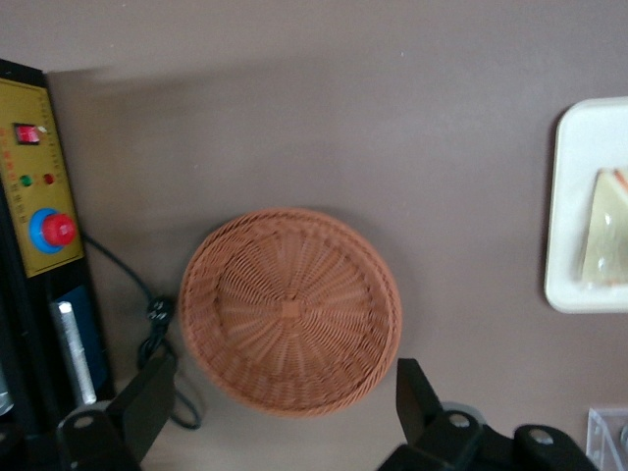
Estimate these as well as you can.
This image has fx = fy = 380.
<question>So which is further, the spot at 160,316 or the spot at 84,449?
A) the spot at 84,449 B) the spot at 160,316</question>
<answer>B</answer>
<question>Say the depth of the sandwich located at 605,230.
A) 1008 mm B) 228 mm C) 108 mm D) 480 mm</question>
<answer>D</answer>
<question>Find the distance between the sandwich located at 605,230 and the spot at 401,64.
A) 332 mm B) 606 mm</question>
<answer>A</answer>
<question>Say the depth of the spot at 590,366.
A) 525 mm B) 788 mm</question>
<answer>A</answer>
